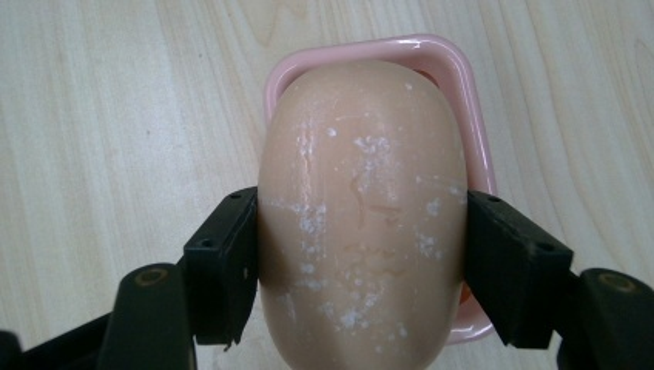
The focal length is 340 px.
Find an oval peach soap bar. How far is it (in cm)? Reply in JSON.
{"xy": [361, 174], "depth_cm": 6.9}
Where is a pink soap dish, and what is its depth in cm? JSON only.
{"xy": [426, 53], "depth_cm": 13.5}
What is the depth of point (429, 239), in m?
0.07
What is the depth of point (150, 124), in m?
0.16
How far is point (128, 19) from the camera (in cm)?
16.7
